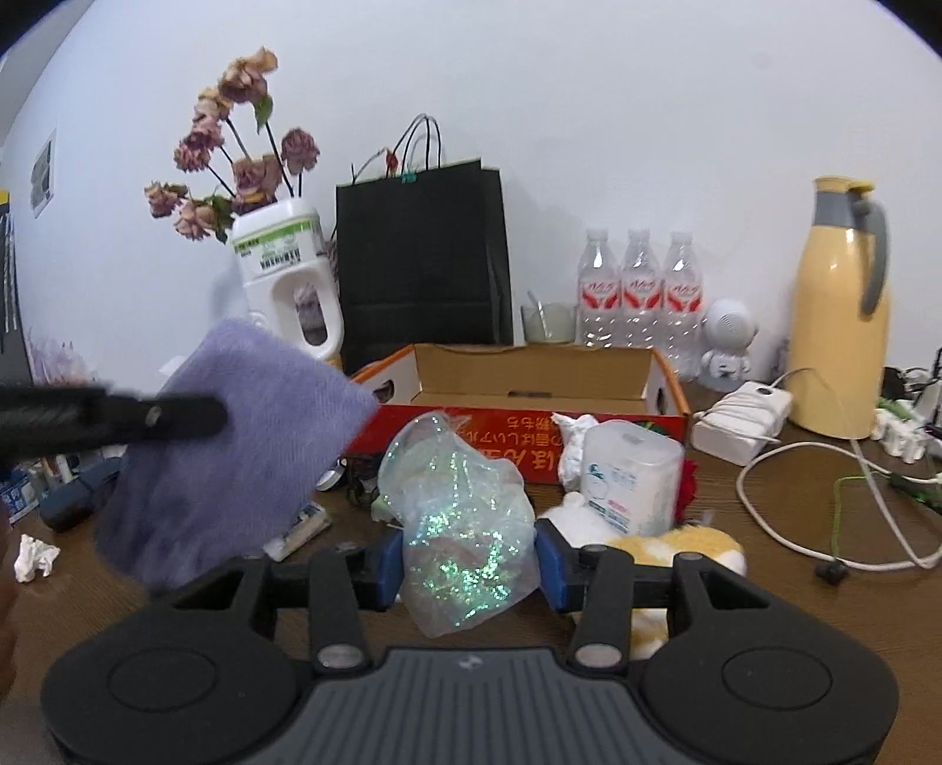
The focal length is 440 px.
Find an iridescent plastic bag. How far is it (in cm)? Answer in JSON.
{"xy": [463, 508], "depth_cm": 12.8}
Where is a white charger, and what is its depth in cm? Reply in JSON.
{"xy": [747, 421], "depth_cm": 38.5}
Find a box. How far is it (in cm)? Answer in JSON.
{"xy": [511, 423], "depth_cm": 36.1}
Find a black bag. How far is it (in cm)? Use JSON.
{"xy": [423, 269], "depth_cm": 60.2}
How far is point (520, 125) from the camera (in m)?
0.567
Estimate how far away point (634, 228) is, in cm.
58.6
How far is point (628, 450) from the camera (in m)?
0.256
